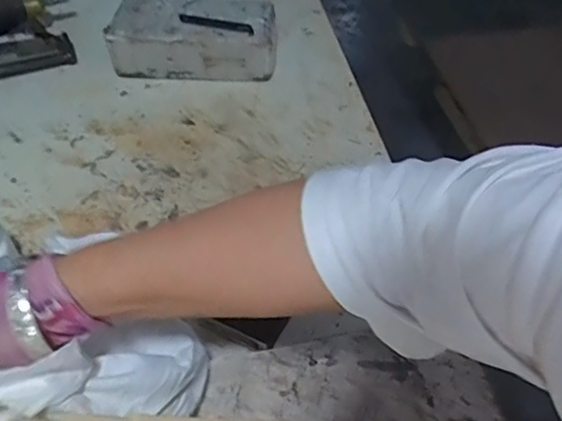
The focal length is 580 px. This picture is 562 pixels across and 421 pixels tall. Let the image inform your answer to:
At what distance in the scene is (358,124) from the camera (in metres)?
0.703

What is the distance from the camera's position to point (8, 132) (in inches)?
27.23

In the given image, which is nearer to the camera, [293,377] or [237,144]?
[293,377]

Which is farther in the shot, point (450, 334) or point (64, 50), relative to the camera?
point (64, 50)

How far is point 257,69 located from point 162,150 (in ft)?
0.561

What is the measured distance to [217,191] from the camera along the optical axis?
0.628 metres

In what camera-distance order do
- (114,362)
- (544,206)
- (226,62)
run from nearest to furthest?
(544,206), (114,362), (226,62)

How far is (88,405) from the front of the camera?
0.356 meters

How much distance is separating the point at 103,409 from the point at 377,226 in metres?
0.211

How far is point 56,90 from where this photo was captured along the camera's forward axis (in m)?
0.756

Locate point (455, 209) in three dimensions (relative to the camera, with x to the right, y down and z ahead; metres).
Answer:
(0.077, -0.001, 0.254)

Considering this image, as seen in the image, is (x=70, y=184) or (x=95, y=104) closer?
(x=70, y=184)

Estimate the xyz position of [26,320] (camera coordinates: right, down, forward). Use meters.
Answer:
(-0.136, 0.058, 0.312)

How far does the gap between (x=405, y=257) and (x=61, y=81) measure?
641mm

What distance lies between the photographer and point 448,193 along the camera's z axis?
10.42 inches

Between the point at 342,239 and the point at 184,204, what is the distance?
1.171ft

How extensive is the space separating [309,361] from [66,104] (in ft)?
1.560

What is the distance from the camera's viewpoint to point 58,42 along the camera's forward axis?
0.789 metres

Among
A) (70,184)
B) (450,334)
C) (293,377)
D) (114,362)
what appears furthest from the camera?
(70,184)

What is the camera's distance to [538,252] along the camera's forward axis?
8.51 inches

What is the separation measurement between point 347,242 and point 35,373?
193mm

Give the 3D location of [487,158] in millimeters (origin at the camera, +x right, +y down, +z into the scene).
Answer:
(98, -25, 271)

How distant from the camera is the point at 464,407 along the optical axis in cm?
46.4
